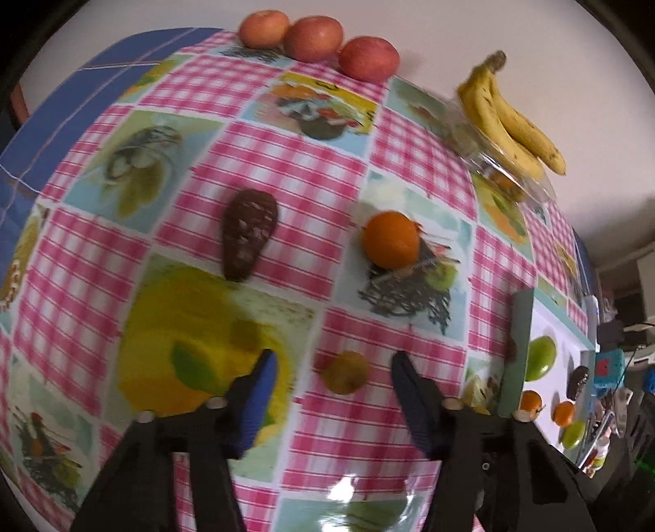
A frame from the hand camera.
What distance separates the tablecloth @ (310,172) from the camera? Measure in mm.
176 mm
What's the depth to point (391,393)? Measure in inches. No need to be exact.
6 in
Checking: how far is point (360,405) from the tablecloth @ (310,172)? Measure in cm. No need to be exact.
17 cm
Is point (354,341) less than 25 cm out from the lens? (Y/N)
Y
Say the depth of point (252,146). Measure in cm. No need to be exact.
17 cm
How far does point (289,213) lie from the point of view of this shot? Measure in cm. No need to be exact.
16 cm
